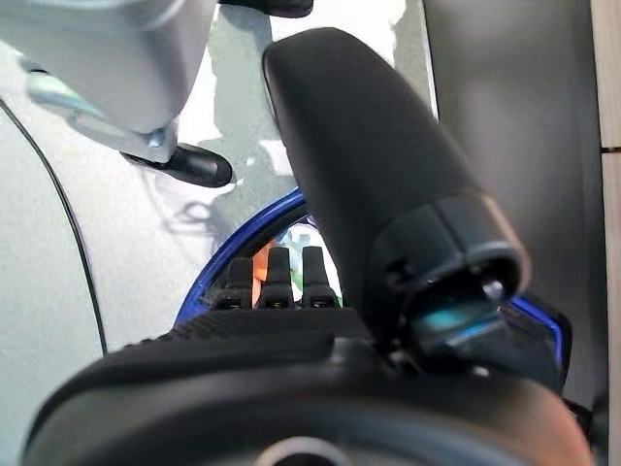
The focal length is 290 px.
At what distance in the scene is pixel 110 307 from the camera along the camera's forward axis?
0.580 metres

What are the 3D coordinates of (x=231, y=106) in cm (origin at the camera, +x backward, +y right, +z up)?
(-55.6, -14.2, 23.1)

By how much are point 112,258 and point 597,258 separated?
746 mm

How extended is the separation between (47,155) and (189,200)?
0.247 meters

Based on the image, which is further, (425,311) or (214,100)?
(214,100)

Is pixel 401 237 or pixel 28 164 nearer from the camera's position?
pixel 401 237

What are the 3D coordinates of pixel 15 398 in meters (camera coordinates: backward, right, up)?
(-0.561, -0.570, -0.332)

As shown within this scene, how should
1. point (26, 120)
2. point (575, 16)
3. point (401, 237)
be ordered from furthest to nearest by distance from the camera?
point (26, 120) > point (575, 16) > point (401, 237)

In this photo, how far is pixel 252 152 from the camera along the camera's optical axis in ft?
1.889

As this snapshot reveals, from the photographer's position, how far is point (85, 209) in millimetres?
547

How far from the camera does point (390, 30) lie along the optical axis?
0.572 meters

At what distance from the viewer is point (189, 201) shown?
578 mm

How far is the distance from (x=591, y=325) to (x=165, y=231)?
678mm

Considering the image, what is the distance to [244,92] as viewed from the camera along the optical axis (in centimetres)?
55.6

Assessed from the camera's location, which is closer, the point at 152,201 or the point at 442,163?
the point at 442,163

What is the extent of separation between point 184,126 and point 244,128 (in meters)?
0.108

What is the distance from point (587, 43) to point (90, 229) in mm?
761

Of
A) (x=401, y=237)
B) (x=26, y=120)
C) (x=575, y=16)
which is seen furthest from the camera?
(x=26, y=120)

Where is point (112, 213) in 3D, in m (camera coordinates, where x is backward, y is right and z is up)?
(-0.557, -0.368, 0.029)

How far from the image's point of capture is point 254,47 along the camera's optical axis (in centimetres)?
54.5

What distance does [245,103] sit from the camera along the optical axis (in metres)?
0.559

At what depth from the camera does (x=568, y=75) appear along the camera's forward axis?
0.328 m

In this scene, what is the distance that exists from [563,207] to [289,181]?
43.1 cm
